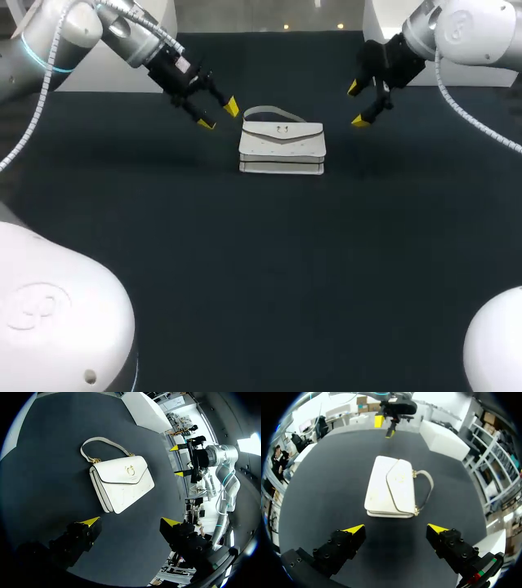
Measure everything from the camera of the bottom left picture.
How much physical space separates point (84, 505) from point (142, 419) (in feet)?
1.73

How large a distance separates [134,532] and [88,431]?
0.41 m

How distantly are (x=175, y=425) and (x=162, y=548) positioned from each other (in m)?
5.61

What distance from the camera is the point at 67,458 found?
0.588 feet

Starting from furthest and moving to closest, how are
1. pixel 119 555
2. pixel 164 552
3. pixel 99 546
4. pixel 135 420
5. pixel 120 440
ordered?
pixel 164 552, pixel 135 420, pixel 120 440, pixel 119 555, pixel 99 546

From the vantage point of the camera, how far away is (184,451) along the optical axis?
3.828ft

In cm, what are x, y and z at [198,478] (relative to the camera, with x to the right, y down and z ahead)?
(28.8, -4.6, 28.0)

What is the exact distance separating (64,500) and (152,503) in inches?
14.58

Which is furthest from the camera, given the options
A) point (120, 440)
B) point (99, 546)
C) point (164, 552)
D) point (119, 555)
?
point (164, 552)

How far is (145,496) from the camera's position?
379 millimetres

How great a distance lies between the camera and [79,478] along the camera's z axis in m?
0.20

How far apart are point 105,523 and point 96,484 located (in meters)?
0.12

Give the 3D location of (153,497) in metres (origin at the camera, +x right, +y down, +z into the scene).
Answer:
(0.117, 0.041, 0.425)

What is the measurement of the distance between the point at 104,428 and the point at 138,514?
37.5cm

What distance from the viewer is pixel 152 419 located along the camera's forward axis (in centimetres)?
36.3

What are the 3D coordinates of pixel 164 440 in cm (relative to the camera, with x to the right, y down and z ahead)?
(35.6, -49.9, 73.7)

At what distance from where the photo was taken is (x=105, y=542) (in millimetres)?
226

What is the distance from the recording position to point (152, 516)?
400 millimetres

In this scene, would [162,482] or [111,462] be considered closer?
[111,462]

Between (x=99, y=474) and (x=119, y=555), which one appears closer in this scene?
(x=99, y=474)

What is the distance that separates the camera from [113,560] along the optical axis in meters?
0.23

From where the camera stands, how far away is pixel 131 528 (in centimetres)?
30.4

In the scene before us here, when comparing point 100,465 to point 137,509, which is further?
point 137,509
